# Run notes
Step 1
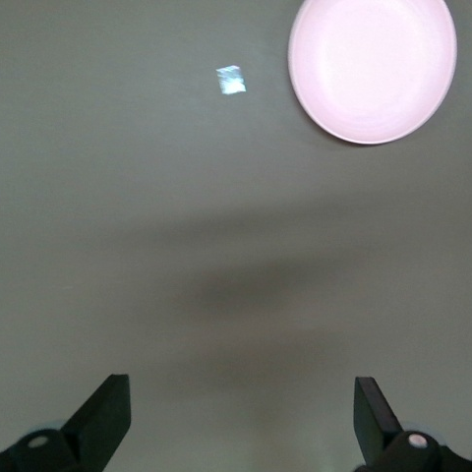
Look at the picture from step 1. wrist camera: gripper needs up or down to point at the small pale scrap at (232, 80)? Up, as the camera sees it.
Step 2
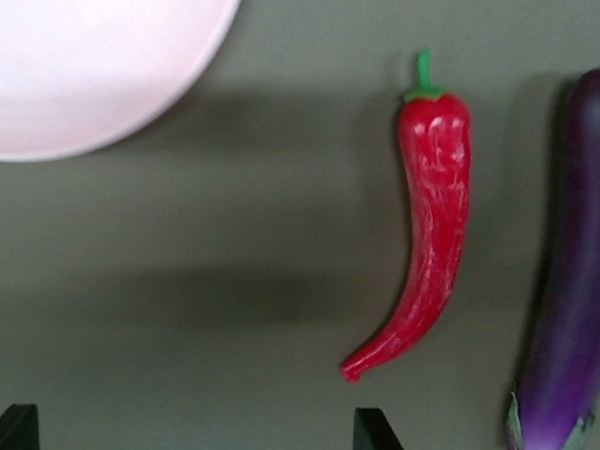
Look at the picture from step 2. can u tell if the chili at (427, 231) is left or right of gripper Right, no doubt.
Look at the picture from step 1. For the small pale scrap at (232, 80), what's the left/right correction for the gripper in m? Close to 0.033 metres left.
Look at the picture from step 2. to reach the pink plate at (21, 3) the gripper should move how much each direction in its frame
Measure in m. Head 0.078 metres left, 0.146 metres up and 0.071 metres forward.
